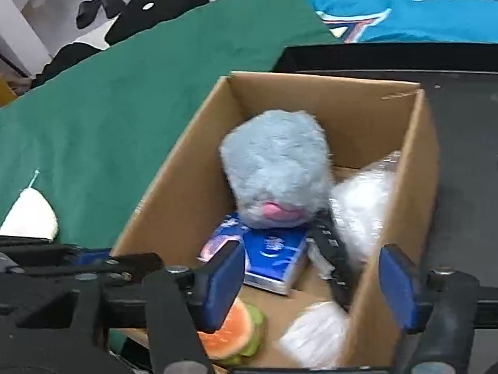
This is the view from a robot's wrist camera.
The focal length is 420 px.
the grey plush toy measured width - 69 mm
